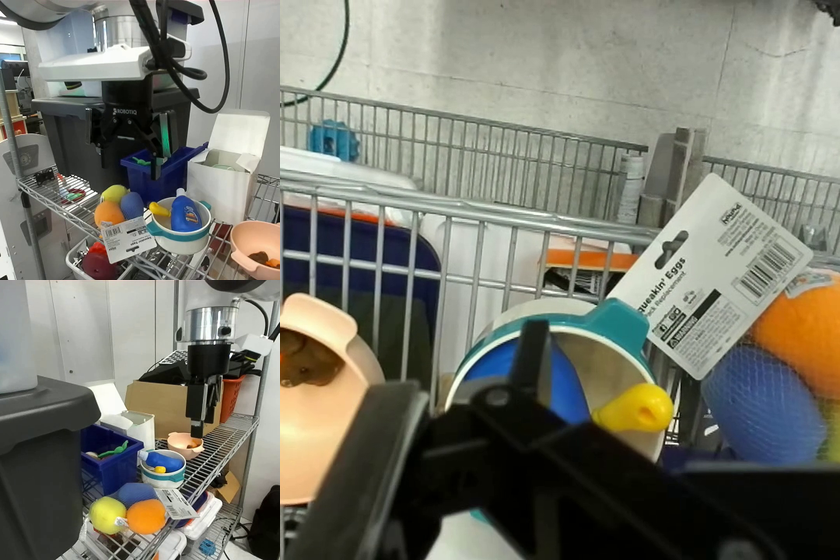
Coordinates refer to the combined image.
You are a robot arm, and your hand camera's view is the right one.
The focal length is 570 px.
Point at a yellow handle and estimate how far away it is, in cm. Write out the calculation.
Pixel: (639, 407)
Edge pixels: (632, 387), (633, 432)
Size in the image = √((633 - 632)² + (432 - 387)²) = 45 px
Actual size ≈ 2.6 cm
Distance from the camera = focal length · actual size / size in the image = 570 · 2.6 / 45 = 32.9 cm
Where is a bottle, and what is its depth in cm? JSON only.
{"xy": [569, 382], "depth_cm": 32.2}
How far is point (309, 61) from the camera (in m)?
0.993
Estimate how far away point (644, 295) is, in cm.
34.7
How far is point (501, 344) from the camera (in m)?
0.307
